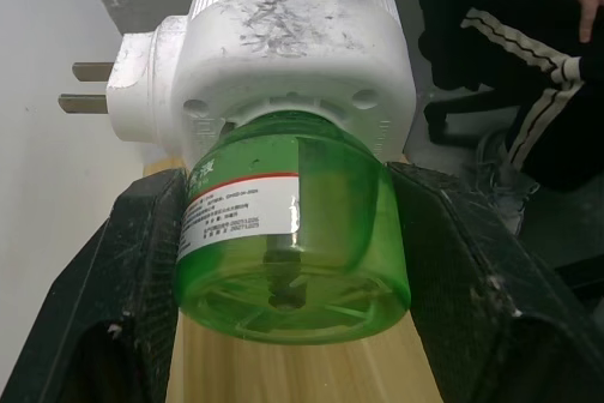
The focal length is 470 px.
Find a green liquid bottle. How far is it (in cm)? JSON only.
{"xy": [291, 258], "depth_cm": 6.7}
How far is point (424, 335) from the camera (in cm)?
7.6
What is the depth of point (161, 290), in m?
0.07
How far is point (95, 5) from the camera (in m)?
0.68
